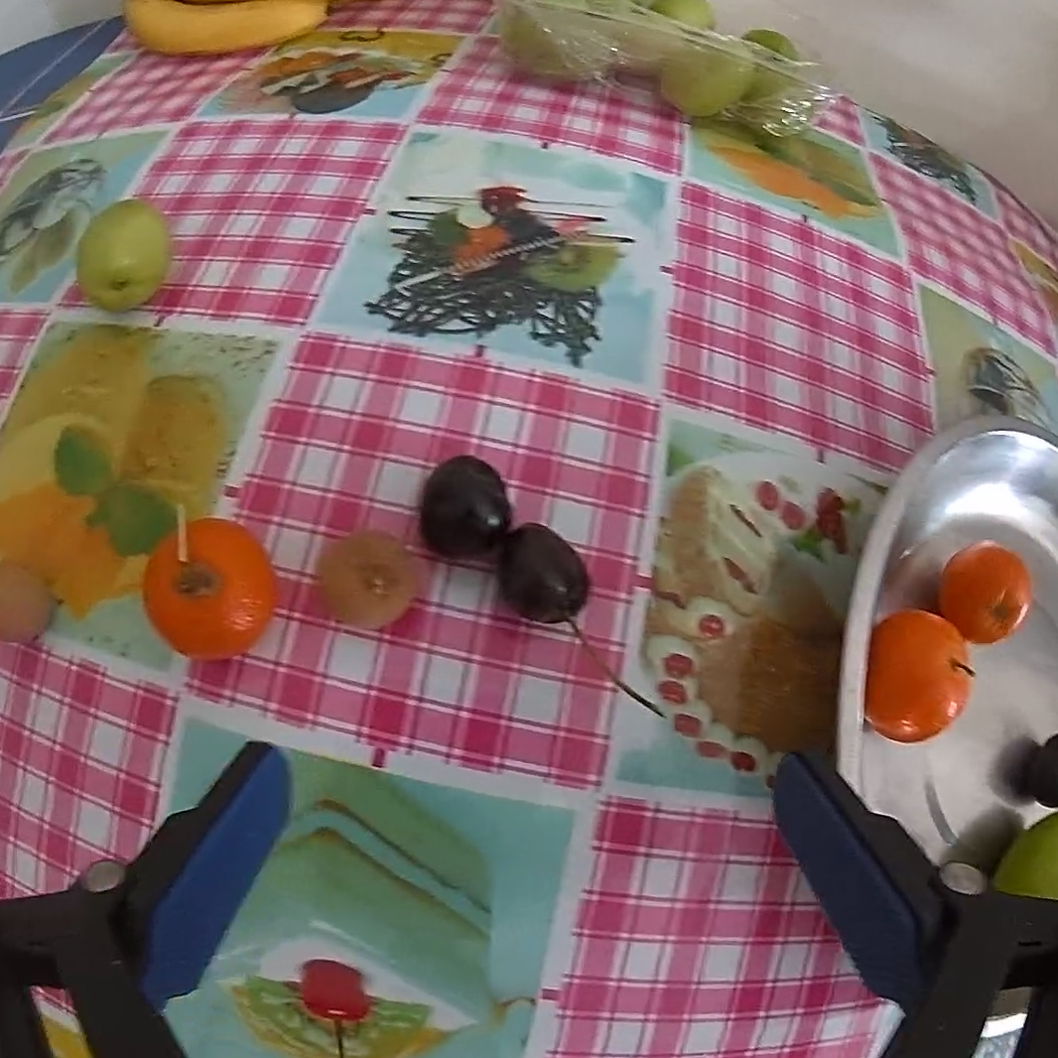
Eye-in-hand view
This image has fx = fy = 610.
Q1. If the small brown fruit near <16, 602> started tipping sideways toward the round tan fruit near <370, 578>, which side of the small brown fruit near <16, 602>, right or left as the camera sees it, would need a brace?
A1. right

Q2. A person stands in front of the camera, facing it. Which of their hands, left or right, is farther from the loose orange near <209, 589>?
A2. left

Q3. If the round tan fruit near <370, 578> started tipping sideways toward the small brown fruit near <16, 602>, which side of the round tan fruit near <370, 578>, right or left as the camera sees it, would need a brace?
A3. left

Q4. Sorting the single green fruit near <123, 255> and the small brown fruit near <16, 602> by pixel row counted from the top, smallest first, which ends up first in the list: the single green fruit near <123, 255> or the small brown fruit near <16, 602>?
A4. the single green fruit

